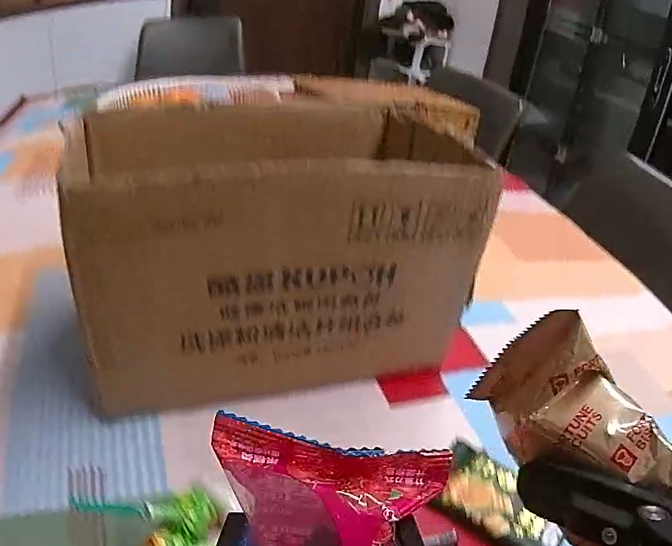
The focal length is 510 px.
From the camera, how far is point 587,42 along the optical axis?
1.555 metres

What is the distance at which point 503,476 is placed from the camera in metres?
0.263

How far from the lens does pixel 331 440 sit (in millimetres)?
284

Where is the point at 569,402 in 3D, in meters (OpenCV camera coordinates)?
(0.073, 0.037, 0.141)

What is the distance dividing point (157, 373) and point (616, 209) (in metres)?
0.719

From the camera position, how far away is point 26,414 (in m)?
0.267

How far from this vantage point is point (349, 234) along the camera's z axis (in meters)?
0.256

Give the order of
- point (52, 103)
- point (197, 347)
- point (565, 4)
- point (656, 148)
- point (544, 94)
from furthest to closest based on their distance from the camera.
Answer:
1. point (544, 94)
2. point (565, 4)
3. point (656, 148)
4. point (52, 103)
5. point (197, 347)

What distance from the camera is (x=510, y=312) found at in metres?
0.432

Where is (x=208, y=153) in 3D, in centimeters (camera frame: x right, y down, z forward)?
(-8.9, -8.8, 34.9)

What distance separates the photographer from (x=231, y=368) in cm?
27.9

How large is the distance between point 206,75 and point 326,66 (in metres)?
1.062

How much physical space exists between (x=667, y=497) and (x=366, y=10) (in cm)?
255.0

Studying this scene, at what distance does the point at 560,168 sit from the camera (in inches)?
70.89

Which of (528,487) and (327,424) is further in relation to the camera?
(327,424)

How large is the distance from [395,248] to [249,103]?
157 mm

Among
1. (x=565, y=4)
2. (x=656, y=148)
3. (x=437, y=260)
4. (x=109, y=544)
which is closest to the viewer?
(x=109, y=544)

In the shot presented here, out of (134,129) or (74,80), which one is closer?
(134,129)

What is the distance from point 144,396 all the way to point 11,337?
0.490 feet

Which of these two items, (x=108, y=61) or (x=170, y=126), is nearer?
(x=170, y=126)

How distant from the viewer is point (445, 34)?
7.117ft

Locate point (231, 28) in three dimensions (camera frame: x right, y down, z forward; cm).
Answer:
(-35.7, -91.5, 167.1)
